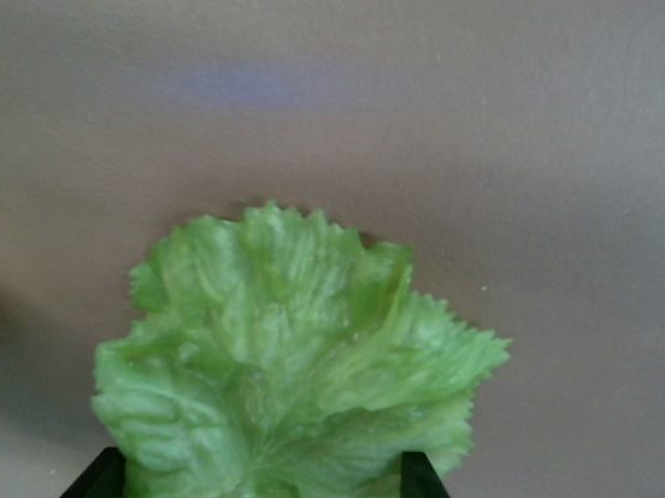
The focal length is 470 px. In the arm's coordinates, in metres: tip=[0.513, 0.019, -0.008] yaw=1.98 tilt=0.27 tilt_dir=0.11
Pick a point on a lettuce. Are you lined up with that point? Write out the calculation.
Lettuce: pixel (286, 363)
Spot straight below the gripper: (269, 460)
Error right in the image ≈ 0.008 m
Error up in the image ≈ 0.050 m
Image right, in the arm's axes = (cos(yaw), sin(yaw)) = (cos(1.98), sin(1.98)) = (-0.398, 0.917)
Image up, in the arm's axes = (-sin(yaw), cos(yaw)) = (-0.917, -0.398)
Move = error right · image right + error up · image up = 0.008 · (-0.398, 0.917) + 0.050 · (-0.917, -0.398) = (-0.049, -0.013) m
Goal = tip + move = (0.513, 0.019) + (-0.049, -0.013) = (0.464, 0.006) m
Distance to move = √((-0.049)² + (-0.013)²) = 0.051 m
Lined up (within 0.02 m)? 0.051 ≥ 0.02, so no
